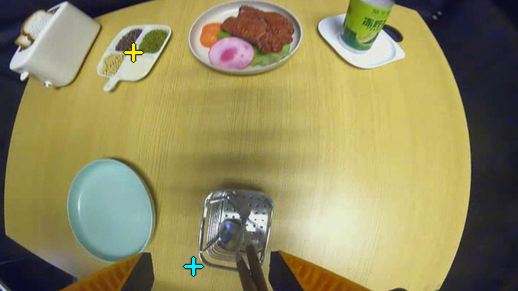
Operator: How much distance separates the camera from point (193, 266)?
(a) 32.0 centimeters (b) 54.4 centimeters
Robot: a
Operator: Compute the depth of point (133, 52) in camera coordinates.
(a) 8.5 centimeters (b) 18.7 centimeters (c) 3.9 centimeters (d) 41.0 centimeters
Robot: d
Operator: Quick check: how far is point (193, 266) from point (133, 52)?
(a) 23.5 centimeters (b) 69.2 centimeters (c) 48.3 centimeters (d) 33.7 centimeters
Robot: c
